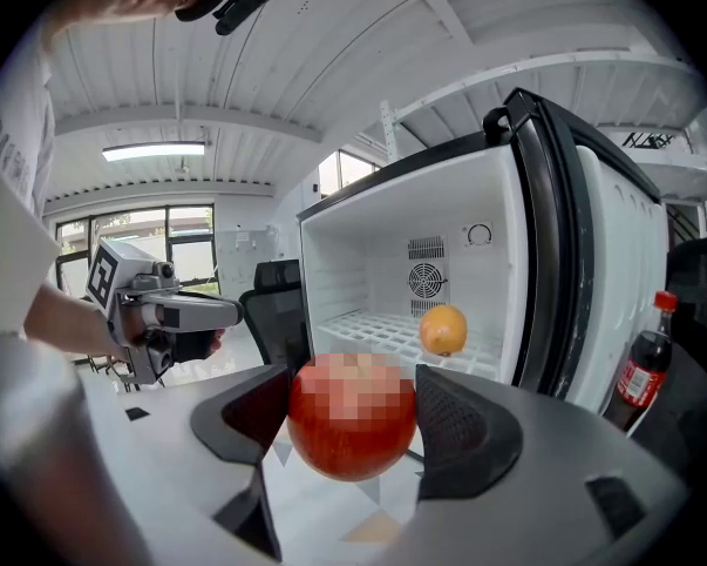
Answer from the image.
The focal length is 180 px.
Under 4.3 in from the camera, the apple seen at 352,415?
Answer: yes
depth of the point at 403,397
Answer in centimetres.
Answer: 7.9
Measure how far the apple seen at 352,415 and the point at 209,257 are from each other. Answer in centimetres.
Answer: 383.9
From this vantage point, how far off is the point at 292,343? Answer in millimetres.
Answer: 931
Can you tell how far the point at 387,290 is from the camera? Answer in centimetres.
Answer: 48.2
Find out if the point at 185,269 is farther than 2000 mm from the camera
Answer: yes
